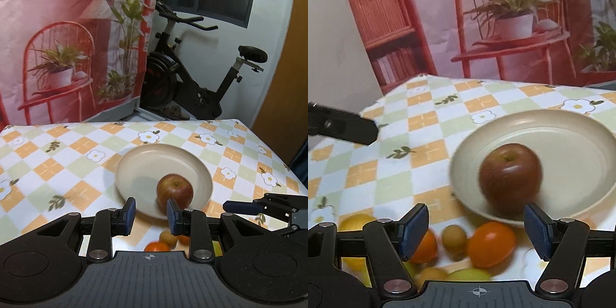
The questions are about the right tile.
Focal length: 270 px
The true width of the apple at (510, 175) is 2.4 in.
Comparing the apple at (510, 175) with the pale green fruit at (469, 275), the nearer to the camera is the pale green fruit.
Seen from the camera, the orange at (490, 244) lies at a depth of 8.1 in.
